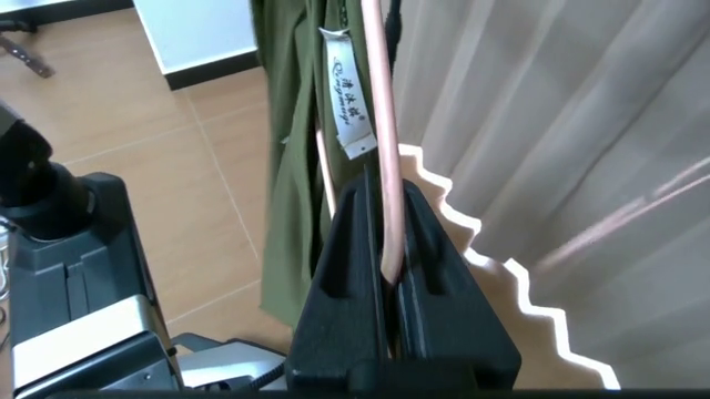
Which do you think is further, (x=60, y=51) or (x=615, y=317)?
(x=60, y=51)

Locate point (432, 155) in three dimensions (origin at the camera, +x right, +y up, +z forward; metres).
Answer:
(0.267, 0.154, 1.233)

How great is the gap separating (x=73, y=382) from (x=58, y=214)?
198 mm

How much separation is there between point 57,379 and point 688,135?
0.954 meters

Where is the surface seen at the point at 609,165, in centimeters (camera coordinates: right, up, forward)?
(52.8, 7.3, 73.9)

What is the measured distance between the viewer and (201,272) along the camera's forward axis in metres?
1.188

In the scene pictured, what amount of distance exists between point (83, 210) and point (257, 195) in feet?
2.928

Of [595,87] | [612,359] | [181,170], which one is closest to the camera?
[595,87]

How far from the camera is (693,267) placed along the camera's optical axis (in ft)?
2.287

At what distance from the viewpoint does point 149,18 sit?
148.6cm

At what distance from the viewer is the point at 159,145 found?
1.482 m

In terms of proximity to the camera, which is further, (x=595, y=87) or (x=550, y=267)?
(x=550, y=267)

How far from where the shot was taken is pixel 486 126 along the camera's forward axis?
98.0cm

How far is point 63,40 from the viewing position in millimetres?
1839

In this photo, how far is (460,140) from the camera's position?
1.110m

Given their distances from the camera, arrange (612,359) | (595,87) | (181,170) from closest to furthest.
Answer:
1. (595,87)
2. (612,359)
3. (181,170)

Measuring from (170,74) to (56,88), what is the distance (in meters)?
0.546

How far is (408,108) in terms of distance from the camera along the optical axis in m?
1.223

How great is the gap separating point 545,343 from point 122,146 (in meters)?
1.710

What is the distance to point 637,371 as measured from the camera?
950mm

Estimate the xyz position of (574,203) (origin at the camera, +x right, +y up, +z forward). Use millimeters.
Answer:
(529, -6, 862)

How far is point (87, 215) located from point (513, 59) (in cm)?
84.7

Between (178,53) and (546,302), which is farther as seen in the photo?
(178,53)
